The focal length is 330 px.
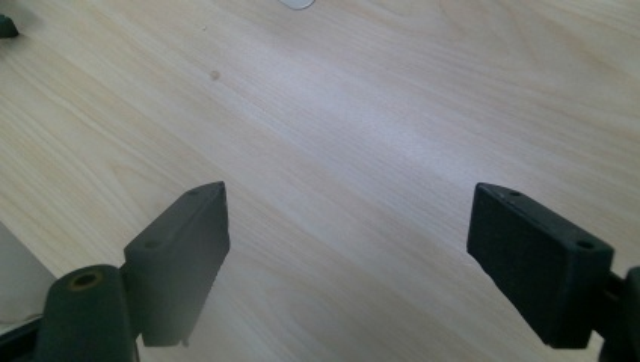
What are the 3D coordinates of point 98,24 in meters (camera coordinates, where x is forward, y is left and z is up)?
(0.219, 0.149, 0.105)

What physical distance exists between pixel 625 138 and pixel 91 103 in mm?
290

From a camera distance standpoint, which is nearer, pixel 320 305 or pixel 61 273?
pixel 320 305

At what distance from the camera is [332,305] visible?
0.157m

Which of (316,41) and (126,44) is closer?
(316,41)

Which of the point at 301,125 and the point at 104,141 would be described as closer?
the point at 301,125

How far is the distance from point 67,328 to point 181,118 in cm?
15.9

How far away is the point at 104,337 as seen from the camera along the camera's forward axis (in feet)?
0.163

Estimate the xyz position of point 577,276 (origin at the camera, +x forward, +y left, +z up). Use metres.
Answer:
(0.064, -0.051, -0.019)

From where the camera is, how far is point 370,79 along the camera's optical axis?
0.567 ft

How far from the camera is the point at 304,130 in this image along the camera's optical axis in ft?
0.575

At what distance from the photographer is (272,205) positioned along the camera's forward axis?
17.1cm

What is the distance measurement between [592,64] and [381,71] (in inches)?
3.82

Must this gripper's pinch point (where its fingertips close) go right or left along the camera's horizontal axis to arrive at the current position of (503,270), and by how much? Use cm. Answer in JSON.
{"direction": "right", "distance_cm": 3.8}

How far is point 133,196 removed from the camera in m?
0.189

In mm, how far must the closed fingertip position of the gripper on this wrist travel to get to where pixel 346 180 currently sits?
54

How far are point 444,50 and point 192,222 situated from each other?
15.1 centimetres

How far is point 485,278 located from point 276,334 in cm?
10.1

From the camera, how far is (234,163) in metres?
0.180

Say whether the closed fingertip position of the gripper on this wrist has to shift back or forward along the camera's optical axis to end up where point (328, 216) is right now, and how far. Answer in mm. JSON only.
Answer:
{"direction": "forward", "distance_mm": 52}

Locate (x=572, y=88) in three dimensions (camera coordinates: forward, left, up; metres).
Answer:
(0.152, -0.118, 0.043)

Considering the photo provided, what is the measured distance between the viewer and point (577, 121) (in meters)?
0.149

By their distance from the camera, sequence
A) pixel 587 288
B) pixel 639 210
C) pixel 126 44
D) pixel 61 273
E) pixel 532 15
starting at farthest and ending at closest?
pixel 126 44 → pixel 61 273 → pixel 532 15 → pixel 639 210 → pixel 587 288

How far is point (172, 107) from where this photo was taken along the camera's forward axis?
0.195 m

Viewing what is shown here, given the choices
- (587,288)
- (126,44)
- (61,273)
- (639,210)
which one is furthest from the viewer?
(126,44)

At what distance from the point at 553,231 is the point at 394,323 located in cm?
9.9

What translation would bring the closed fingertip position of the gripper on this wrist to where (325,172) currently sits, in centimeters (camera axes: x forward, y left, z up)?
(5.6, 0.6, 1.0)
